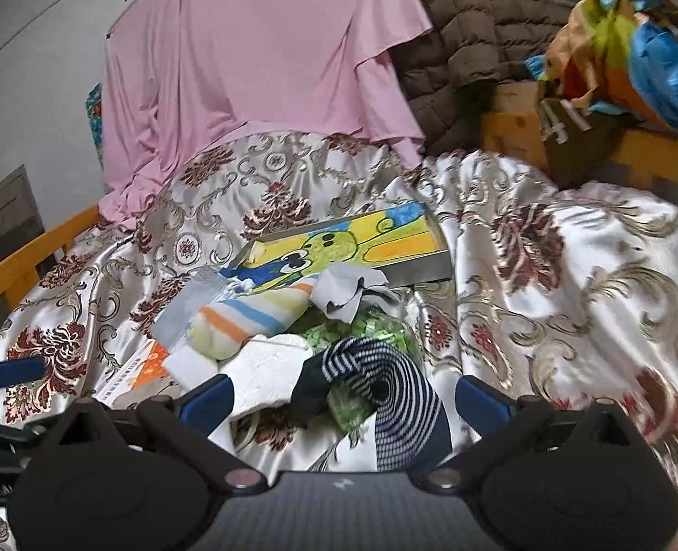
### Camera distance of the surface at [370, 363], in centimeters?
Around 24.6 centimeters

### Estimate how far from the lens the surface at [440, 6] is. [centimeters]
Around 62.6 centimeters

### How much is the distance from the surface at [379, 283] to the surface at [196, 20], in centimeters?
Around 125.4 centimeters

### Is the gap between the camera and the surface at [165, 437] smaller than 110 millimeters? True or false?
True

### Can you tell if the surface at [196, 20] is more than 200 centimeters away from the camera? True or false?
False

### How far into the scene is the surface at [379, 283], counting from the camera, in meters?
Around 0.332 meters

